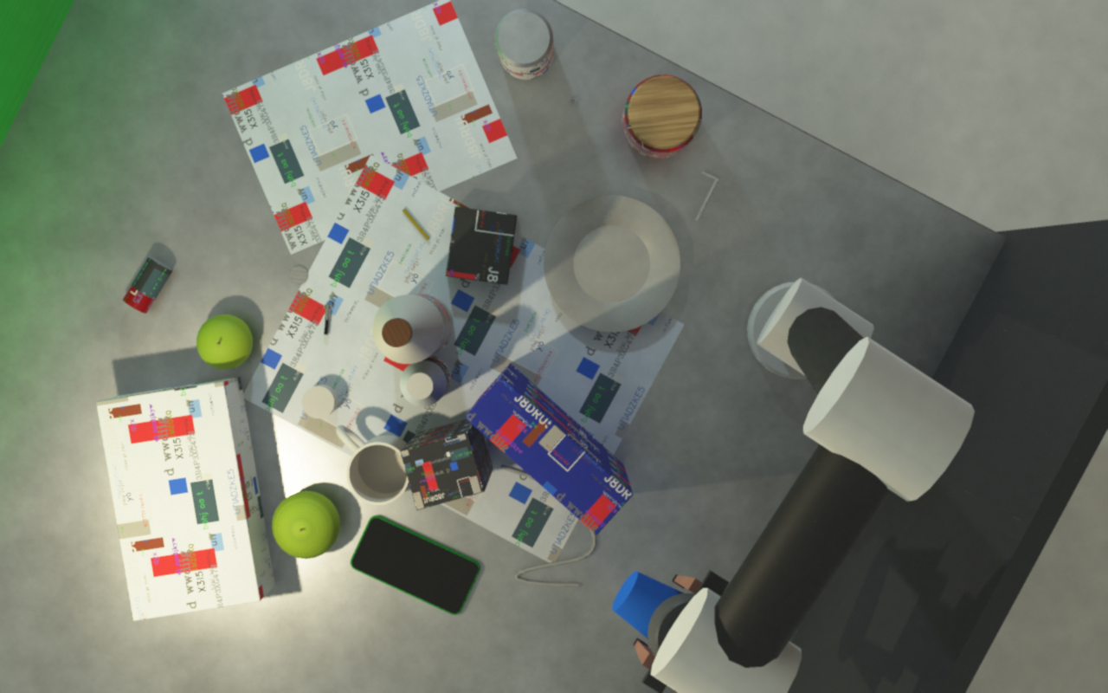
Please check if the box at (x=186, y=498)'s width goes beyond 0.2 metres. Answer in JSON.
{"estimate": false}
wondering how long the box at (x=186, y=498) is
Report lengths in meters. Answer in JSON.
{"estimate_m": 0.26}
Distance from the cylinder at (x=319, y=401) to the jar at (x=661, y=116) in meters? Answer in JSON.
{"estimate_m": 0.53}
Before the grasp: does the jar fit within a 0.04 metres grip aperture? Answer in JSON.
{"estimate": false}
Distance from the box at (x=186, y=498) to the sheet of paper at (x=364, y=110) in meters? Answer in JSON.
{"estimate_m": 0.51}
What depth does the camera see the box at (x=186, y=498) at in meters? Answer in JSON.
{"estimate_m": 1.90}
